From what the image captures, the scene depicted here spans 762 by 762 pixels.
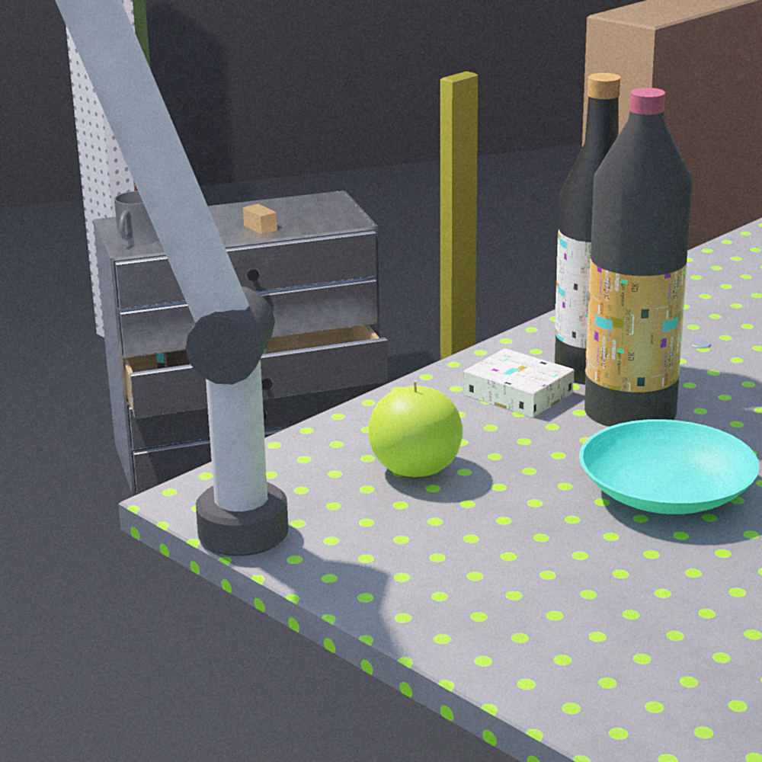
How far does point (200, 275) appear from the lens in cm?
121.9

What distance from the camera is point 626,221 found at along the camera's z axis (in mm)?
1415

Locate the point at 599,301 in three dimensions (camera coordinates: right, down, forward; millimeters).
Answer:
(200, -73, 1466)

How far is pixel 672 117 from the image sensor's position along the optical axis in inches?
111.46

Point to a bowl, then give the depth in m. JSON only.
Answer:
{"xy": [668, 465], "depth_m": 1.426}

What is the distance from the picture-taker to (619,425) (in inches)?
56.63

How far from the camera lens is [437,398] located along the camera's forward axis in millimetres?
1399

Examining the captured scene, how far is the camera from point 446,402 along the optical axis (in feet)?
4.596

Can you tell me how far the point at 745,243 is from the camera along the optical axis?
6.386ft

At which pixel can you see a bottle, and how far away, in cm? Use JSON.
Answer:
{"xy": [638, 270], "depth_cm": 143.1}

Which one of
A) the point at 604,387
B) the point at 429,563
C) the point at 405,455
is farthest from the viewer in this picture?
the point at 604,387

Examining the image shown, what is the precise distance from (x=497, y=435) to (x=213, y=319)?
1.227 feet

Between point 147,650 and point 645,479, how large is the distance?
1.465 m

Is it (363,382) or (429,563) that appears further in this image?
(363,382)

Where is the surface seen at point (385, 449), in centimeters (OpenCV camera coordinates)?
(0.4, 5.9, 139.1)

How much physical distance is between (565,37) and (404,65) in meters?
0.542

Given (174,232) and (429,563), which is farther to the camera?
(429,563)

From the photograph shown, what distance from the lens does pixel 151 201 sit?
3.937 feet

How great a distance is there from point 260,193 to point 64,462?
5.724ft
